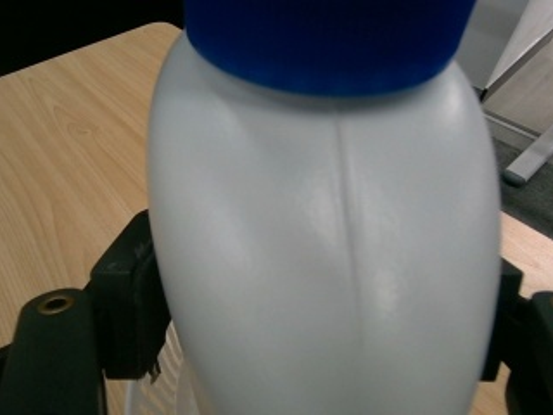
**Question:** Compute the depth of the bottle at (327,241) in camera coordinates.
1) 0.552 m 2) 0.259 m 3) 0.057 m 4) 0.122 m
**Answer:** 3)

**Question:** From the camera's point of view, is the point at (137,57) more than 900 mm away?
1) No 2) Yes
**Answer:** 1)

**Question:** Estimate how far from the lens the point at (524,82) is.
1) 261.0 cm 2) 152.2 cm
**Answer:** 2)

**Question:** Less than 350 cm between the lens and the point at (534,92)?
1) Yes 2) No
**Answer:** 1)

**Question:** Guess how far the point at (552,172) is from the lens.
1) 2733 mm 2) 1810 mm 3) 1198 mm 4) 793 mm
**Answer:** 3)

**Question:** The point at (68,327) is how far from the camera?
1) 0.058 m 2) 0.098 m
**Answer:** 1)

